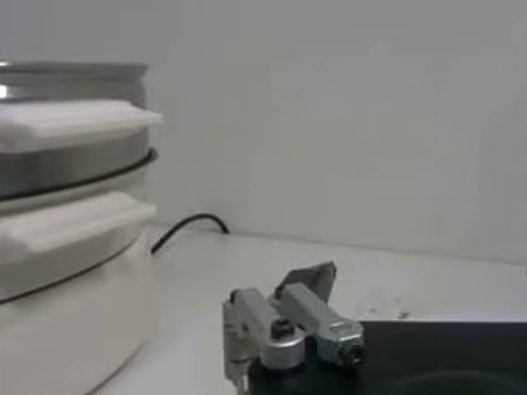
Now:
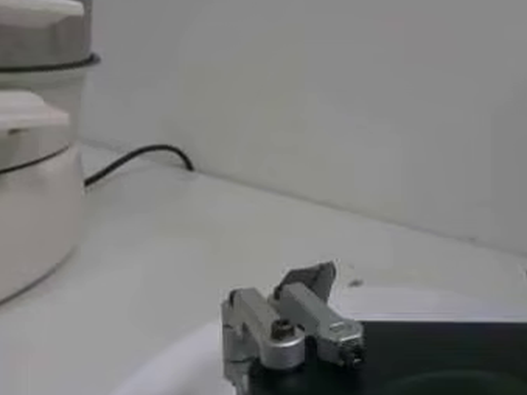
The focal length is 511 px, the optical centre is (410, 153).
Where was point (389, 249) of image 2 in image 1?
[425, 279]
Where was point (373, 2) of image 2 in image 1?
[375, 58]
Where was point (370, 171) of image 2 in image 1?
[394, 210]
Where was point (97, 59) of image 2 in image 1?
[155, 153]
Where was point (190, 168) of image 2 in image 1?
[225, 231]
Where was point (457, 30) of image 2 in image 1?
[455, 73]
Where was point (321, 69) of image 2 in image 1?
[335, 124]
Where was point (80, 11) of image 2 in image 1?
[159, 119]
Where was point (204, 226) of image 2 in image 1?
[255, 283]
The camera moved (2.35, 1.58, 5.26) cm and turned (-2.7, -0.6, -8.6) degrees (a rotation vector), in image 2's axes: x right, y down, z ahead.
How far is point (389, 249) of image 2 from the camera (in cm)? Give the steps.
In image 1: (425, 279)
Lens distortion: small
With the camera's turn undone = (425, 279) rotated by (2.7, 0.6, 8.6) degrees = (413, 255)
Disparity in x = 413 - 389 = 24 px
Pixels from centre = 413 - 410 = 3 px
Depth = (focal length * move right - pixels from centre * move ahead) / disparity = (511 * 2.35 - 3 * 5.26) / 24 = (1200.85 - 15.78) / 24 = 1185.07 / 24 = 49.4 cm
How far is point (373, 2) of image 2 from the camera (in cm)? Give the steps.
In image 1: (375, 58)
Lens distortion: small
With the camera's turn undone = (375, 58) rotated by (2.7, 0.6, 8.6) degrees = (397, 29)
Disparity in y = 29 - 2 = 27 px
Pixels from centre = 29 - 153 = -124 px
Depth = (focal length * move down - pixels from centre * move ahead) / disparity = (511 * 1.58 - (-124) * 5.26) / 27 = (807.38 - (-652.24)) / 27 = 1459.62 / 27 = 54.1 cm
